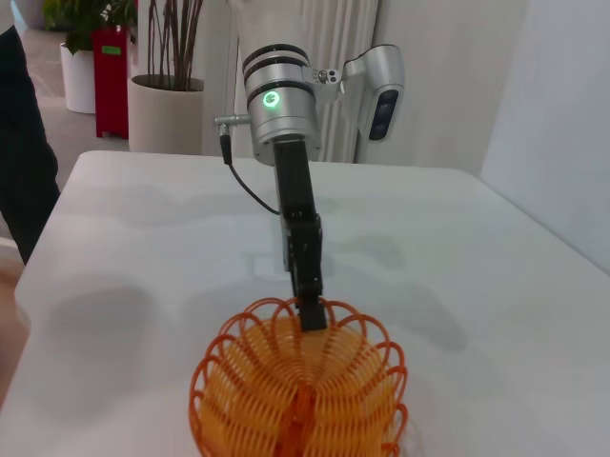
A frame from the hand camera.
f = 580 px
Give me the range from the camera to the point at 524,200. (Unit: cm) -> approximately 80.8 centimeters
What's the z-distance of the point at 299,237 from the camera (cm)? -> approximately 35.1 centimeters
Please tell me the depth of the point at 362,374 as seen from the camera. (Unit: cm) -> approximately 34.6 centimeters
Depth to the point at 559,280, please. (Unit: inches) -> approximately 24.2 inches
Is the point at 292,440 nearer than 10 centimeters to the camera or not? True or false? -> false
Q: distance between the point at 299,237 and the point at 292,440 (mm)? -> approximately 115 millimeters
